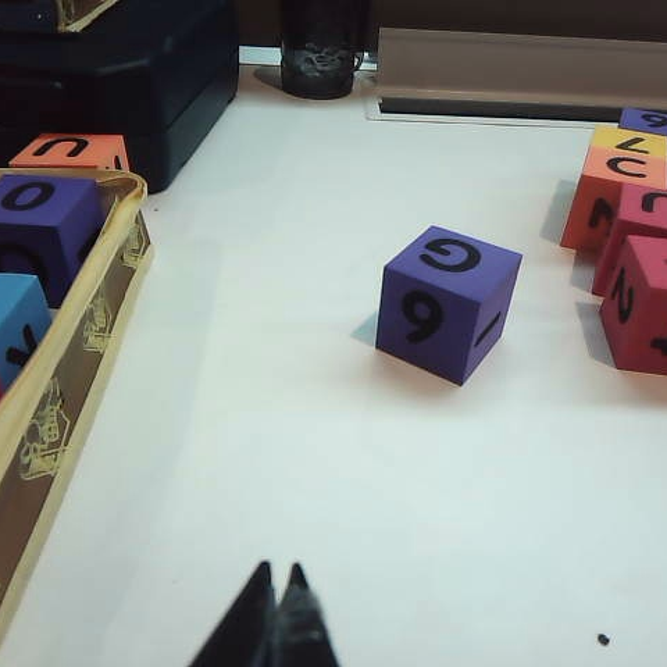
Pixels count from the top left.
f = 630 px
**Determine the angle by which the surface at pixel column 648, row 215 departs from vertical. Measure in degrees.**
about 88°

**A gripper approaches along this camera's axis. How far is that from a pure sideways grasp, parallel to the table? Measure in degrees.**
about 38°

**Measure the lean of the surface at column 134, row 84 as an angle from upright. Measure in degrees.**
about 8°

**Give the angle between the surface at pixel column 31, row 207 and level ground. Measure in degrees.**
about 2°

